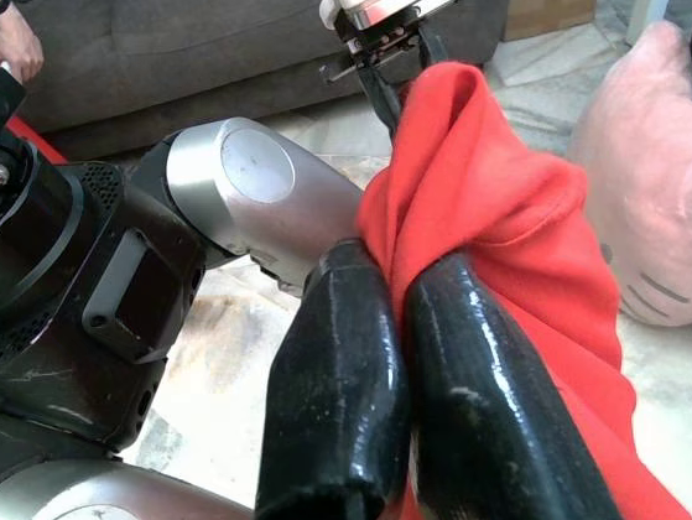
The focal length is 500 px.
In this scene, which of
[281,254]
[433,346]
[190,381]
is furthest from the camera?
[190,381]

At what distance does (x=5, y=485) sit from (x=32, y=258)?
3.30 inches

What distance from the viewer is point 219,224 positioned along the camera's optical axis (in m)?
0.269

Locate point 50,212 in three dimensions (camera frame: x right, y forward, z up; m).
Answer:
(-0.104, 0.173, 0.017)

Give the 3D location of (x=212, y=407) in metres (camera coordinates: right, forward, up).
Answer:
(-0.236, 0.873, -0.261)

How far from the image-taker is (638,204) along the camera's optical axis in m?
0.744

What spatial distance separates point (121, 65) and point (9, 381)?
1083 mm

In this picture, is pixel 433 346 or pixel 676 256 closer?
pixel 433 346

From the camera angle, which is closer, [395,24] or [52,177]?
[52,177]

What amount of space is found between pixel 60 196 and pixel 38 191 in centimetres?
1.1

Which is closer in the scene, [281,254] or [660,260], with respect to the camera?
[281,254]

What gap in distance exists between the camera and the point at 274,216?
27.8 centimetres

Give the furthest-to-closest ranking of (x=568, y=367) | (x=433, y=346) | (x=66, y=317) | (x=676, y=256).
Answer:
(x=676, y=256), (x=66, y=317), (x=568, y=367), (x=433, y=346)

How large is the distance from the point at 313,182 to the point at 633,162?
2.098 ft

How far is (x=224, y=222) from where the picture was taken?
0.268 m

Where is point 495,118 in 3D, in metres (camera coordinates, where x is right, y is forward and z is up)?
(0.027, 0.093, 0.026)

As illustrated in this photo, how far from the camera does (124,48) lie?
1059 mm

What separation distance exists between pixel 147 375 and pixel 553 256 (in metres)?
0.182

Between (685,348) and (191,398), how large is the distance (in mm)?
828

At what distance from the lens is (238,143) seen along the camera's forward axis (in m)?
0.277

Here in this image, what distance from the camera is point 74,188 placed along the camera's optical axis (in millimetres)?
192

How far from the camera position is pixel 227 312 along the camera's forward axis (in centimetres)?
98.8

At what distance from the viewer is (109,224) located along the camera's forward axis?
19.1cm
